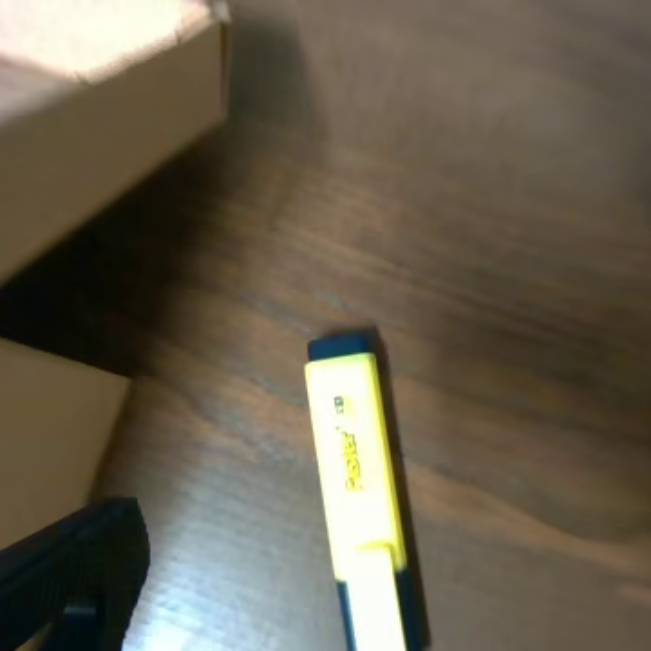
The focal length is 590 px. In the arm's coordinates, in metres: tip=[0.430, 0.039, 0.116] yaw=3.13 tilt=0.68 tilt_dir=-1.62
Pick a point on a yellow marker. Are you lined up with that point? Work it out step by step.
Yellow marker: at (353, 454)
Spot straight below the gripper: (396, 502)
Gap right in the image ≈ -0.015 m
Gap up in the image ≈ 0.016 m
Image right, in the arm's axes = (cos(yaw), sin(yaw)) = (cos(3.13), sin(3.13)) = (-1.000, 0.012)
Image up, in the arm's axes = (-sin(yaw), cos(yaw)) = (-0.012, -1.000)
Move = gap right × image right + gap up × image up = -0.015 × (-1.000, 0.012) + 0.016 × (-0.012, -1.000) = (0.015, -0.016) m
Goal = tip + move = (0.430, 0.039) + (0.015, -0.016) = (0.445, 0.023) m
Length of the move = √(0.015² + (-0.016)²) = 0.022 m
Lined up (within 0.02 m)? 0.022 ≥ 0.02, so no
